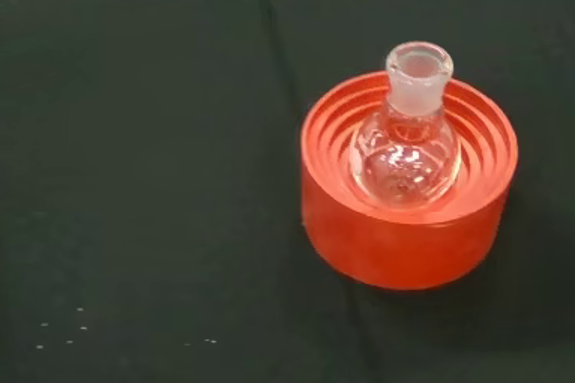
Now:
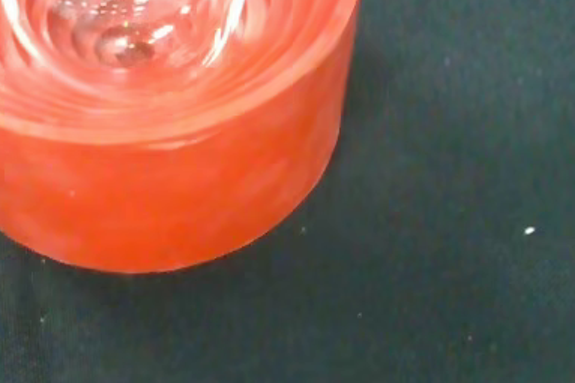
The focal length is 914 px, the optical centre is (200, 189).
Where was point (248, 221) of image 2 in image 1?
[458, 266]
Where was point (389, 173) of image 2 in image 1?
[523, 249]
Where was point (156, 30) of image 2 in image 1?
[416, 178]
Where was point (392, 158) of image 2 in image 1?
[524, 242]
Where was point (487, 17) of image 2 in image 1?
[570, 176]
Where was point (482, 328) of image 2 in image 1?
[570, 319]
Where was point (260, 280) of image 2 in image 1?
[463, 294]
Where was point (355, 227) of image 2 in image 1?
[507, 273]
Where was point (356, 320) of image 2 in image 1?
[510, 313]
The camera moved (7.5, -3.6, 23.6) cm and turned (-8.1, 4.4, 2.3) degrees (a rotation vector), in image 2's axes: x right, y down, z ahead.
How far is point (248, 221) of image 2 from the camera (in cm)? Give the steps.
Match in image 1: (458, 266)
Lens distortion: small
Corrected for the turn = (458, 266) rotated by (8.1, -4.4, -2.3) degrees = (384, 127)
Parallax in x = 384 - 248 = 136 px
Pixels from centre = 384 - 200 = 184 px
Depth = (focal length * move right - pixels from centre * move ahead) / parallax = (914 * 7.5 - 184 * 23.6) / 136 = (6855 - 4342.4) / 136 = 2512.6 / 136 = 18.5 cm
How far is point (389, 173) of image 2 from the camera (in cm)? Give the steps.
Match in image 1: (523, 249)
Lens distortion: small
Corrected for the turn = (523, 249) rotated by (8.1, -4.4, -2.3) degrees = (446, 108)
Parallax in y = 108 - 173 = -65 px
Pixels from centre = 108 - 189 = -81 px
Depth = (focal length * move down - pixels from centre * move ahead) / parallax = (914 * (-3.6) - (-81) * 23.6) / (-65) = (-3290.4 - (-1911.6)) / (-65) = -1378.8 / (-65) = 21.2 cm
